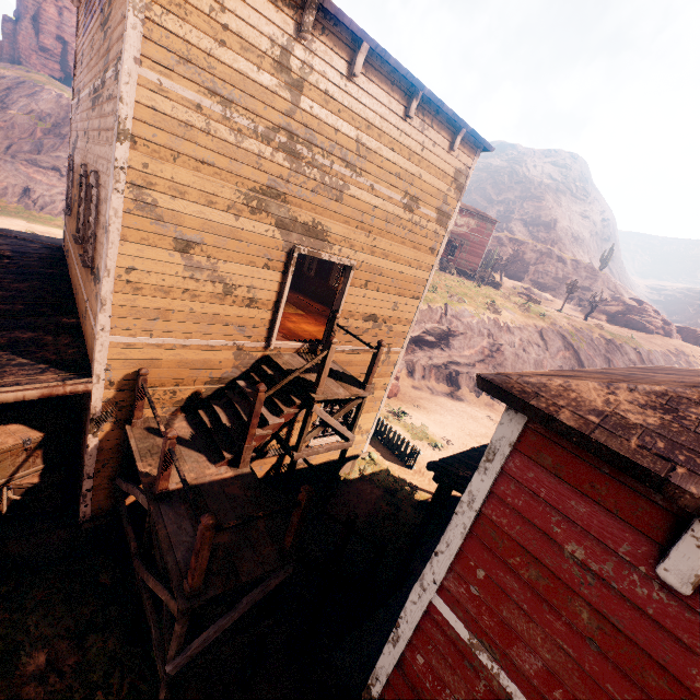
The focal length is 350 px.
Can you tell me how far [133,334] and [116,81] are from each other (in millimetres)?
3812

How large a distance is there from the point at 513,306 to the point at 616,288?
33.0 meters

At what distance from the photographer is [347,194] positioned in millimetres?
7570

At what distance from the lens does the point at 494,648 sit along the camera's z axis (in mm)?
2832

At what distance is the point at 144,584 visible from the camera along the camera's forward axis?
5391 mm

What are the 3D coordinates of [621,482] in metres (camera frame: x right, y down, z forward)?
(1.75, 0.86, 2.26)

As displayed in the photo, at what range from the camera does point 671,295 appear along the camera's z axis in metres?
71.8

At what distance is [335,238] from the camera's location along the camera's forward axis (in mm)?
7875

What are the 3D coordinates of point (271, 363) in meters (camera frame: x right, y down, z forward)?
(-1.74, 0.30, 7.80)

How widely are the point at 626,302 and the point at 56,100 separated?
74.8 m

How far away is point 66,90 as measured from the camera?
174 feet

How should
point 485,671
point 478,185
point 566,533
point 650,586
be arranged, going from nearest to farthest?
point 650,586, point 566,533, point 485,671, point 478,185

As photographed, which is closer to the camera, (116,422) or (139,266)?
(139,266)

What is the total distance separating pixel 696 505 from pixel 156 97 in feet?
23.4

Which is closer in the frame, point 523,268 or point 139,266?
point 139,266

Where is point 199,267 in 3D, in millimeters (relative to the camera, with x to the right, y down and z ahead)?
(-2728, -1498, 6348)

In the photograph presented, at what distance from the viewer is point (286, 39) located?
18.6ft

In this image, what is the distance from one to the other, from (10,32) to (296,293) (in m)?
81.2

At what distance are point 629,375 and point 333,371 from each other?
18.2 ft

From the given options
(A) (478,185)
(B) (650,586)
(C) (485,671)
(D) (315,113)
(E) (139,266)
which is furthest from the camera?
(A) (478,185)

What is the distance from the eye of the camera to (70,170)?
10.3 m

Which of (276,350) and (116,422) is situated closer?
(116,422)

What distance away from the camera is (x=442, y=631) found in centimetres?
319
